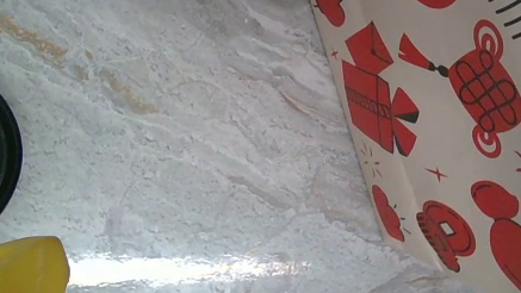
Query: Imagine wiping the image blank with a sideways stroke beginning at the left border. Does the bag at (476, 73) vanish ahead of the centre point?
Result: no
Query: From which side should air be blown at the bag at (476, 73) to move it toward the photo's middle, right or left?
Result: right
